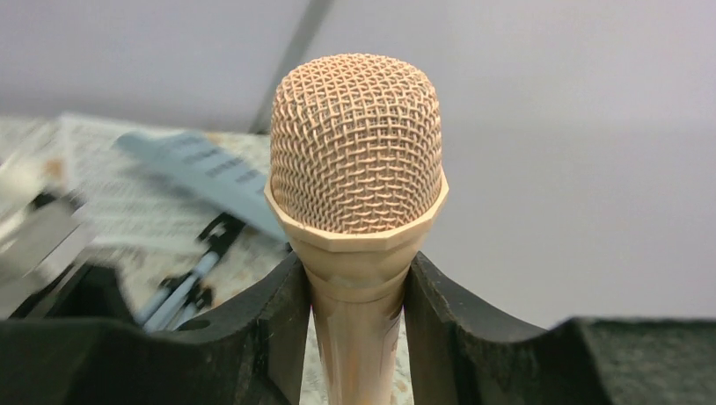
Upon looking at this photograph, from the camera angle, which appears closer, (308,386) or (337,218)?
(337,218)

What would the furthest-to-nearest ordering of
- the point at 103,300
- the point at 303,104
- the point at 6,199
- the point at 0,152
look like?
1. the point at 0,152
2. the point at 103,300
3. the point at 6,199
4. the point at 303,104

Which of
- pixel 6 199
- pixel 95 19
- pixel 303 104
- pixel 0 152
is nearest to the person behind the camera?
pixel 303 104

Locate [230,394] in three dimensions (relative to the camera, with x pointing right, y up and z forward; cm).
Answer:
(-2.0, -3.0, 5.8)

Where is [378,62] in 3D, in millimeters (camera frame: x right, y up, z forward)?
(5, 37, 100)

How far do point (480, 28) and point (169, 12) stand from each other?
1.741 feet

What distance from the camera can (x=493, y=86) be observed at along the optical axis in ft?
2.024

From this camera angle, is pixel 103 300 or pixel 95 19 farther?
pixel 95 19

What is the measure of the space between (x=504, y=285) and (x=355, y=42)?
55.3 centimetres

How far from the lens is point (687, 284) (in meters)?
0.487

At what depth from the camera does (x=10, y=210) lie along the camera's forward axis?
162 mm

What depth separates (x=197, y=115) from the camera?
2.795ft

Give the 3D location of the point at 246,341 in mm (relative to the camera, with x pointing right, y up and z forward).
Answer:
(-19, -23, 63)

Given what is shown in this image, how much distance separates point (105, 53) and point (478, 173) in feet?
2.187

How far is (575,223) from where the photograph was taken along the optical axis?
0.562 meters

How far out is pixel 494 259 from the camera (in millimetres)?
644

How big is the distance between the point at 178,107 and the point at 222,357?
2.842 ft

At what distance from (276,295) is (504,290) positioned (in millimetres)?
621

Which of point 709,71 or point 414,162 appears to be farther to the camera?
point 709,71

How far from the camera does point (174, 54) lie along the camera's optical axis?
0.720 meters

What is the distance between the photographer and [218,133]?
84.6 centimetres

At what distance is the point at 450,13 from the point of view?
0.649m

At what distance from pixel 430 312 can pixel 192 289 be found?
0.464 metres
